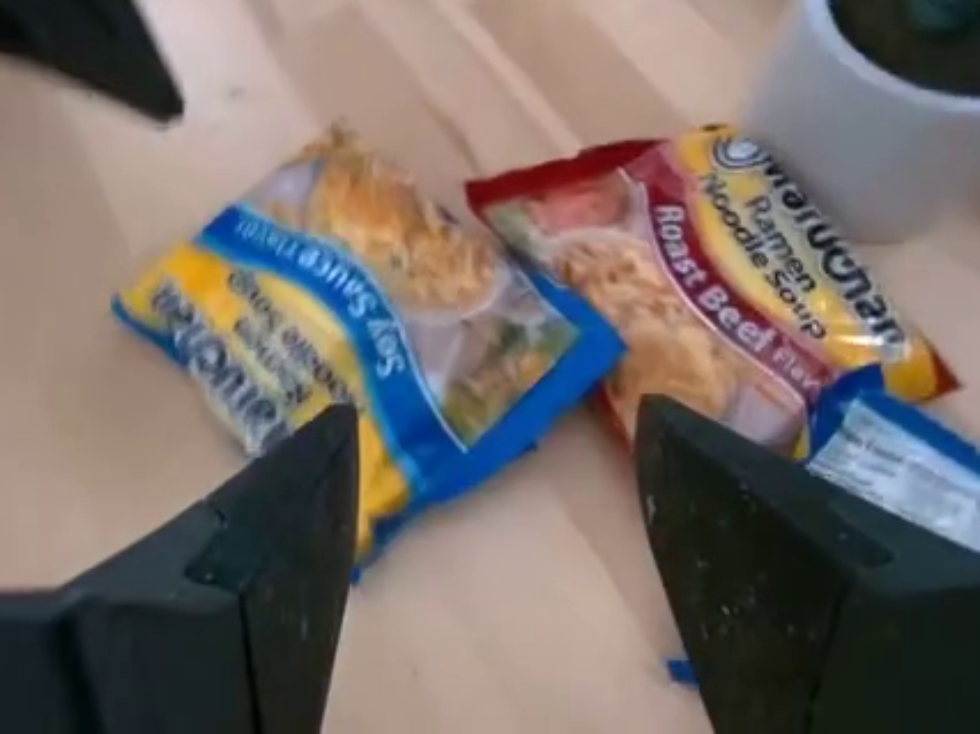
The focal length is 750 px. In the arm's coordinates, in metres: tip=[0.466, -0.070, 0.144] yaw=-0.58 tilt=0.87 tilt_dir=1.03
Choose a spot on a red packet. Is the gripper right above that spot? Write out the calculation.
Red packet: pixel (735, 274)
Spot straight below the gripper: (478, 607)
Offset right in the image ≈ 0.090 m
Offset up in the image ≈ 0.102 m
Image right, in the arm's axes = (cos(yaw), sin(yaw)) = (cos(-0.58), sin(-0.58)) = (0.836, -0.548)
Image up, in the arm's axes = (-sin(yaw), cos(yaw)) = (0.548, 0.836)
Move = offset right × image right + offset up × image up = 0.090 × (0.836, -0.548) + 0.102 × (0.548, 0.836) = (0.131, 0.036) m
New position = tip + move = (0.466, -0.070) + (0.131, 0.036) = (0.597, -0.034) m
Length of the move = √(0.131² + 0.036²) = 0.136 m
Lined up (within 0.02 m)? 0.136 ≥ 0.02, so no
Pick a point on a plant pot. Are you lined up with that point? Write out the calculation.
Plant pot: pixel (930, 79)
Spot straight below the gripper: (478, 607)
Offset right in the image ≈ 0.156 m
Offset up in the image ≈ 0.157 m
Image right, in the arm's axes = (cos(yaw), sin(yaw)) = (cos(-0.58), sin(-0.58)) = (0.836, -0.548)
Image up, in the arm's axes = (-sin(yaw), cos(yaw)) = (0.548, 0.836)
Move = offset right × image right + offset up × image up = 0.156 × (0.836, -0.548) + 0.157 × (0.548, 0.836) = (0.216, 0.046) m
New position = tip + move = (0.466, -0.070) + (0.216, 0.046) = (0.682, -0.024) m
Length of the move = √(0.216² + 0.046²) = 0.221 m
Lined up (within 0.02 m)? 0.221 ≥ 0.02, so no
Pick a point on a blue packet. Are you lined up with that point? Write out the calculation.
Blue packet: pixel (355, 330)
Spot straight below the gripper: (478, 607)
Offset right in the image ≈ -0.040 m
Offset up in the image ≈ 0.084 m
Image right, in the arm's axes = (cos(yaw), sin(yaw)) = (cos(-0.58), sin(-0.58)) = (0.836, -0.548)
Image up, in the arm's axes = (-sin(yaw), cos(yaw)) = (0.548, 0.836)
Move = offset right × image right + offset up × image up = -0.040 × (0.836, -0.548) + 0.084 × (0.548, 0.836) = (0.013, 0.092) m
New position = tip + move = (0.466, -0.070) + (0.013, 0.092) = (0.479, 0.022) m
Length of the move = √(0.013² + 0.092²) = 0.093 m
Lined up (within 0.02 m)? 0.093 ≥ 0.02, so no
